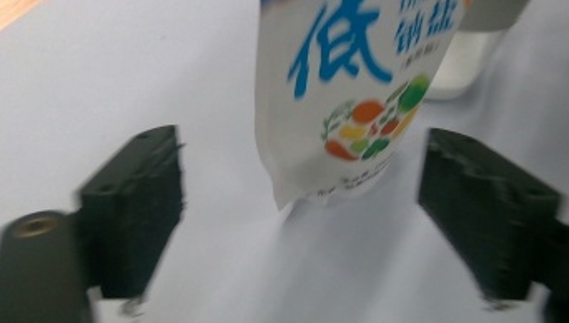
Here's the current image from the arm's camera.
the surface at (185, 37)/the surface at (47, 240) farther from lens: The surface at (185, 37)
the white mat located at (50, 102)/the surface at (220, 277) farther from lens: The white mat located at (50, 102)
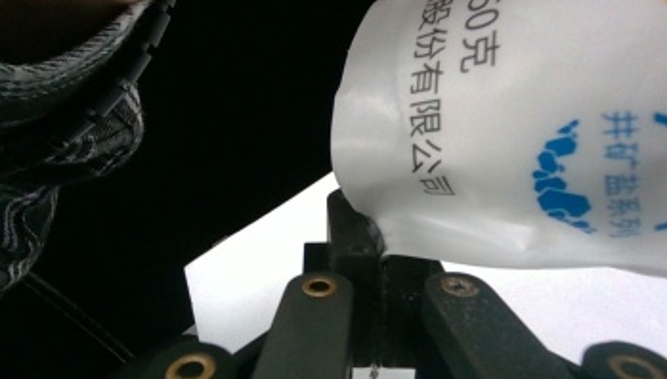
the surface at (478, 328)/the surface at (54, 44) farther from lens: The surface at (54, 44)
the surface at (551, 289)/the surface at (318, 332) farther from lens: The surface at (551, 289)
